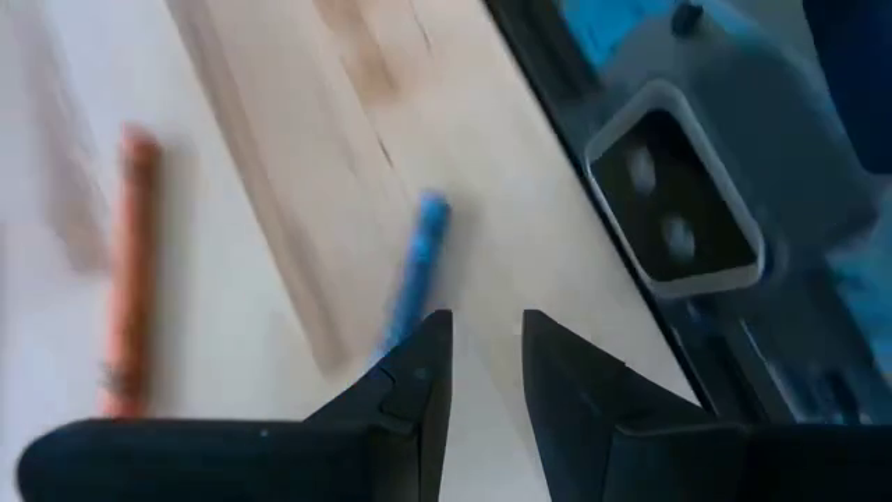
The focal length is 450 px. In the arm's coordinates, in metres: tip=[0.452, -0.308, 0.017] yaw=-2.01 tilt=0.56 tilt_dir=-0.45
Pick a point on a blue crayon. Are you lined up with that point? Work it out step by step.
Blue crayon: at (416, 272)
Going straight down, the gripper lands at: (484, 336)
Offset right in the image ≈ -0.019 m
Offset up in the image ≈ 0.017 m
Image right, in the arm's axes = (cos(yaw), sin(yaw)) = (cos(-2.01), sin(-2.01)) = (-0.425, -0.905)
Image up, in the arm's axes = (-sin(yaw), cos(yaw)) = (0.905, -0.425)
Move = offset right × image right + offset up × image up = -0.019 × (-0.425, -0.905) + 0.017 × (0.905, -0.425) = (0.023, 0.010) m
New position = tip + move = (0.452, -0.308) + (0.023, 0.010) = (0.475, -0.298) m
Length of the move = √(0.023² + 0.010²) = 0.025 m
Lined up (within 0.02 m)? 0.025 ≥ 0.02, so no
